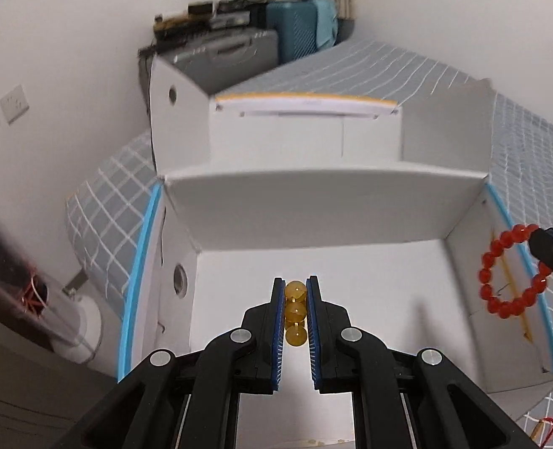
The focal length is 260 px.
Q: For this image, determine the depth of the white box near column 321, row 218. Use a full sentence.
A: The depth of the white box near column 321, row 218 is 26.0 centimeters.
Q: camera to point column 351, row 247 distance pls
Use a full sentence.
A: Point column 351, row 247 lies at roughly 30.3 centimeters from the camera.
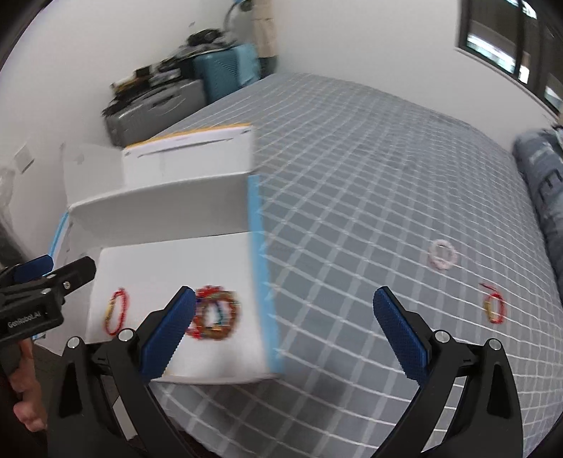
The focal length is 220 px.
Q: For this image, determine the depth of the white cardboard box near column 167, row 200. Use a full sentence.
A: The depth of the white cardboard box near column 167, row 200 is 28.0 centimeters.
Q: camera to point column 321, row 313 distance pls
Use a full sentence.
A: Point column 321, row 313 lies at roughly 27.6 centimeters from the camera.
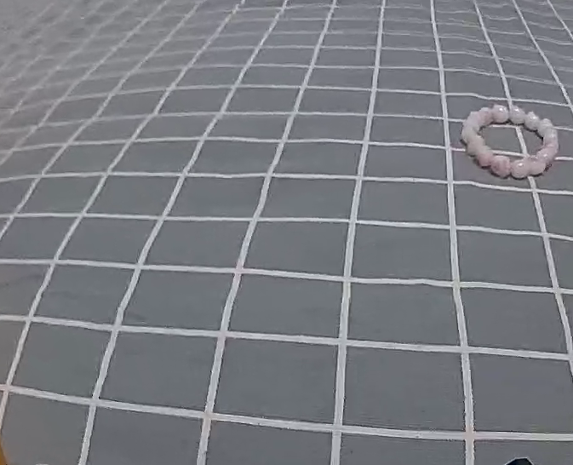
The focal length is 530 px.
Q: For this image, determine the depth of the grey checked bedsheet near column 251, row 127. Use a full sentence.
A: The depth of the grey checked bedsheet near column 251, row 127 is 33.5 centimeters.
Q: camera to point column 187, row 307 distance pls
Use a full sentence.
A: Point column 187, row 307 lies at roughly 22.9 centimeters from the camera.
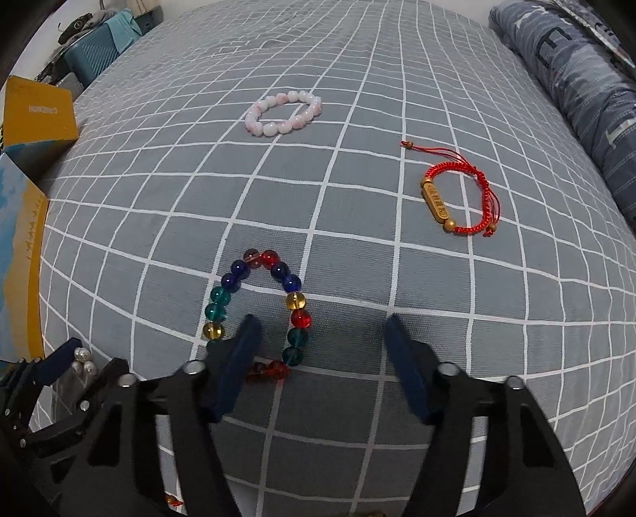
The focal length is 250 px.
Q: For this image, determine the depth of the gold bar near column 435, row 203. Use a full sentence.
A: The depth of the gold bar near column 435, row 203 is 14.1 centimeters.
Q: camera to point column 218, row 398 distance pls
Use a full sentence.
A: Point column 218, row 398 lies at roughly 6.3 centimeters from the camera.
